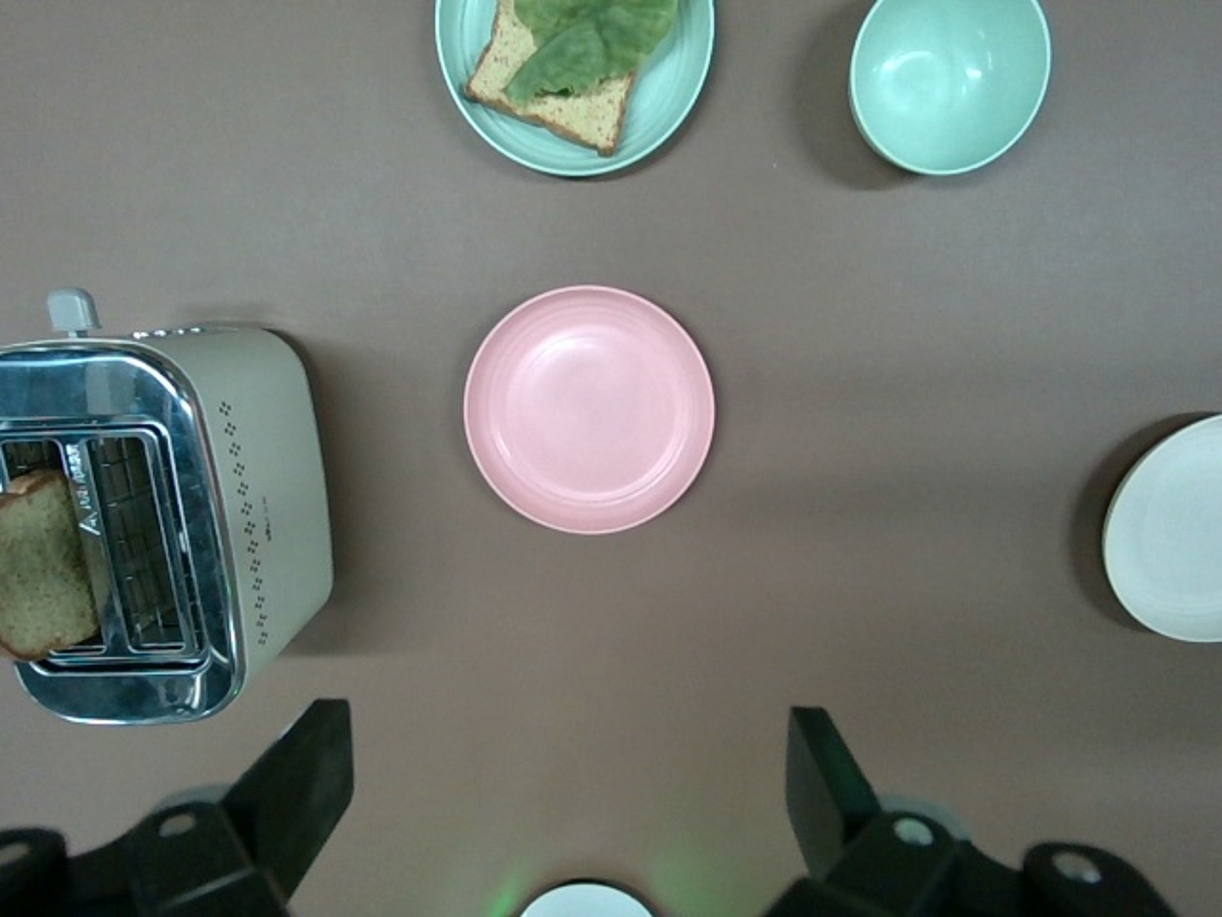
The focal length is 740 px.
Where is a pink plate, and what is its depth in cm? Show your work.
Pixel: (587, 409)
Endpoints: (464, 410), (713, 410)
Apparent size = 713 - 464 = 249 px
True size ≈ 19.9 cm
Distance from the camera = focal length × true size / apparent size = 740 × 19.9 / 249 = 59.1 cm
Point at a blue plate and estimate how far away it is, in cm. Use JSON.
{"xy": [669, 86], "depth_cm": 54.0}
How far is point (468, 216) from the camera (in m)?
0.574
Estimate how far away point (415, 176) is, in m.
0.567
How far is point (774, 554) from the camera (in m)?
0.635
